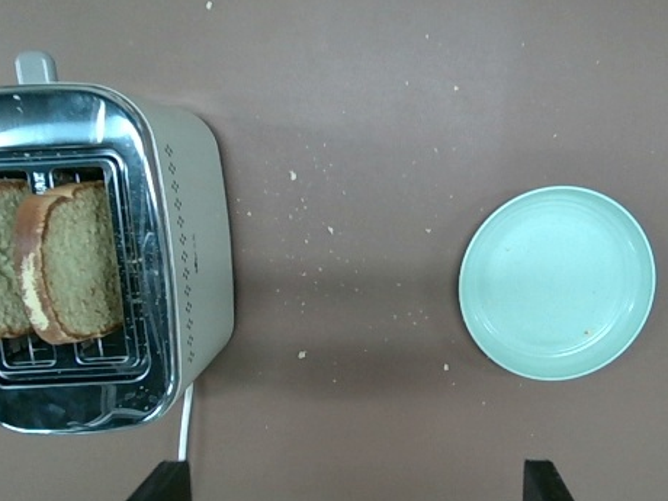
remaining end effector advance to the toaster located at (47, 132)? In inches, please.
8.5 in
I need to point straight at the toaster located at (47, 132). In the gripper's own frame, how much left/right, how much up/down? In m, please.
left: 0.221 m, then up: 0.127 m
